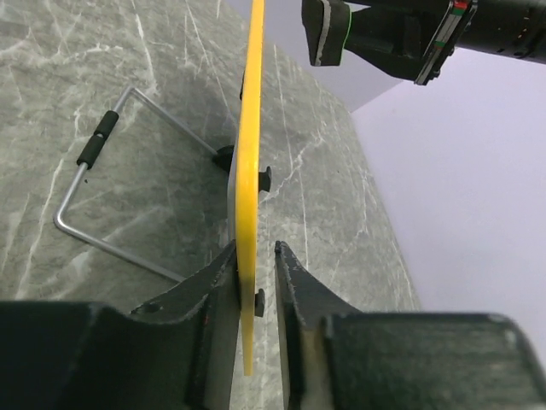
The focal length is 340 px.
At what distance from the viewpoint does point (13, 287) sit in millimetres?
177

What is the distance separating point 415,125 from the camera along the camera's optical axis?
2.743 ft

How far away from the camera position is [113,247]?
0.23m

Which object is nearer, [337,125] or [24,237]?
[24,237]

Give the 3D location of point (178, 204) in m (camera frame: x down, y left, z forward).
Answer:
(-0.002, 0.082, 0.293)

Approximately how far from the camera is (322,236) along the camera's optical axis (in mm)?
486

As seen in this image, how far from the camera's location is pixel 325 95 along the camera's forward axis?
2.602 ft

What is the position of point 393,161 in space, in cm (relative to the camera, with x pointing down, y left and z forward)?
(-11.9, -31.4, 85.9)

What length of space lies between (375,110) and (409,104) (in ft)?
0.29

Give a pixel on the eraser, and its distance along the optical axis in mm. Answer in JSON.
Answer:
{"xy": [328, 30], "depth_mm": 205}

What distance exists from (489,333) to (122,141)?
0.942 ft

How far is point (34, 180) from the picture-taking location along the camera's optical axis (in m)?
0.21

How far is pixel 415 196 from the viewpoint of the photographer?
0.81m

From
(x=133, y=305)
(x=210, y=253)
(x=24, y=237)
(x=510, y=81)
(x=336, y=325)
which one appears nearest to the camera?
(x=336, y=325)

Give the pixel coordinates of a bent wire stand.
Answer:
(70, 193)

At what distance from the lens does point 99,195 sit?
0.24 meters

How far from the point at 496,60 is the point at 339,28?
2.430ft

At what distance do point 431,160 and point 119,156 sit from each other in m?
0.74

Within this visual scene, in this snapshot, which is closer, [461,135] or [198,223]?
[198,223]
